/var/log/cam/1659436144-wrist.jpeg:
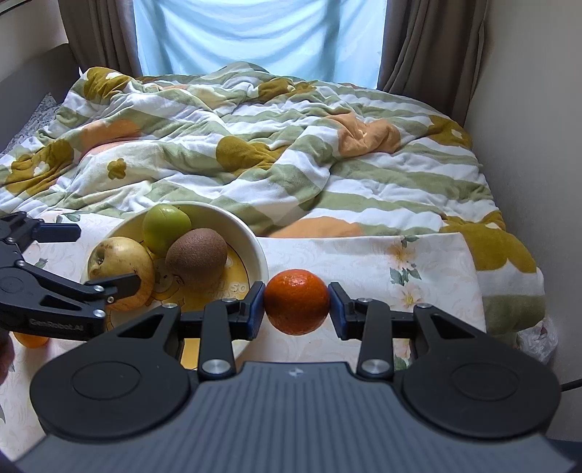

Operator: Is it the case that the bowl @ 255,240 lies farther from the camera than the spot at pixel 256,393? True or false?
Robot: True.
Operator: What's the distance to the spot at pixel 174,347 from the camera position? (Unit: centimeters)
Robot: Looks like 7.2 cm.
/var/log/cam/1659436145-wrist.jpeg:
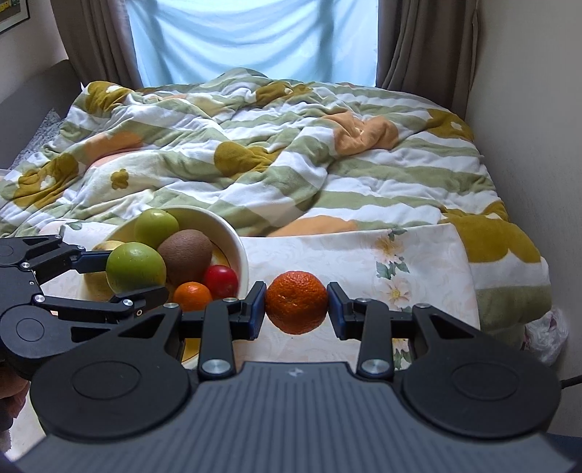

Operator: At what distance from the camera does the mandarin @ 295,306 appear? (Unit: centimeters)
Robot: It's roughly 11.7 cm from the lens.
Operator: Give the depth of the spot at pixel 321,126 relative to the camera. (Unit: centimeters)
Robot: Its depth is about 70.8 cm.
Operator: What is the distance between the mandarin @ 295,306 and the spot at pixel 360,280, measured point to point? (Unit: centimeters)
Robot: Best guess: 15.8 cm.
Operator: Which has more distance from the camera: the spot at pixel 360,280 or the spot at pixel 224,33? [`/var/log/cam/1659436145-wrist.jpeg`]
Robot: The spot at pixel 224,33 is farther.
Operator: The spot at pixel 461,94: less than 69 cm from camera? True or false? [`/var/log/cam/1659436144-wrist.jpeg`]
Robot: False.
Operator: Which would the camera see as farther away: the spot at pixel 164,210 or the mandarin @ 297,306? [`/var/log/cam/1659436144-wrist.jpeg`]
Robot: The spot at pixel 164,210, by depth.
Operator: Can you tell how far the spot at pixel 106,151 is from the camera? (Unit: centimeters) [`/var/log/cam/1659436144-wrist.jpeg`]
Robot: It's roughly 64.1 cm from the lens.
